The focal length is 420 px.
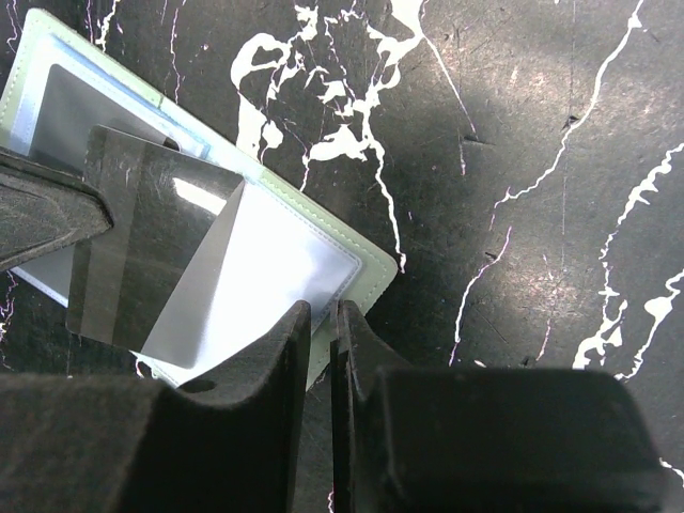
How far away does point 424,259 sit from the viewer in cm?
14.2

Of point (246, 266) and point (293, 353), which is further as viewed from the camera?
point (246, 266)

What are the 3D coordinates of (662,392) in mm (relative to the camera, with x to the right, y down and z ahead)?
(105, 43, 136)

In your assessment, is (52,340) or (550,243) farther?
(52,340)

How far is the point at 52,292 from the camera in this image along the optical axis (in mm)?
184

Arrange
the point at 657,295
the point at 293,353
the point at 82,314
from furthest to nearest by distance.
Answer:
the point at 82,314
the point at 657,295
the point at 293,353

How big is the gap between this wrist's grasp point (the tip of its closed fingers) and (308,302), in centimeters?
0.4

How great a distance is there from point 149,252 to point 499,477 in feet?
0.496

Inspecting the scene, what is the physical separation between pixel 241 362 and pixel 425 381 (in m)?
0.061

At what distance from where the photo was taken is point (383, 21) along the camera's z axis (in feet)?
0.407

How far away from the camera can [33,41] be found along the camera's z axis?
5.95 inches

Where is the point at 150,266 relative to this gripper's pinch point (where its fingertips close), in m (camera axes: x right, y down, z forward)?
(-0.064, -0.014, 0.007)

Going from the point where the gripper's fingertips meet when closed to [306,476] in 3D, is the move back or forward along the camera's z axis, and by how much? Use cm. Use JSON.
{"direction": "forward", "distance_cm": 3.5}

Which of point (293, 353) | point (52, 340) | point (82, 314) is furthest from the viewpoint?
point (52, 340)

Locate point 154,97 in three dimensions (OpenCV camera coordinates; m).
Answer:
(-0.066, -0.057, 0.147)

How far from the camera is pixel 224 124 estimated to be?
145mm

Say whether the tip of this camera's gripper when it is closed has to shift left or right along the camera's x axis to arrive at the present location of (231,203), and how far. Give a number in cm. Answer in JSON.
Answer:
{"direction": "left", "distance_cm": 3.1}

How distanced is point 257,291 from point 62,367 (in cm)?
12.1

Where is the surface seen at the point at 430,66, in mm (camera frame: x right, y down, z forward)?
(26, -58, 124)

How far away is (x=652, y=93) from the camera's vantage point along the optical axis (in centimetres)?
11.3

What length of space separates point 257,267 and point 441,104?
83 millimetres

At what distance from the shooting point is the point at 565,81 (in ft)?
0.384

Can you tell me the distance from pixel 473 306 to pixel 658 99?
78mm

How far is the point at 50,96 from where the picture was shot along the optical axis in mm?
153

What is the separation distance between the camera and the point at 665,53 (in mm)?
110

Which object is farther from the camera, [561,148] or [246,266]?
[246,266]

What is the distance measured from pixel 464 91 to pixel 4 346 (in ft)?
0.786
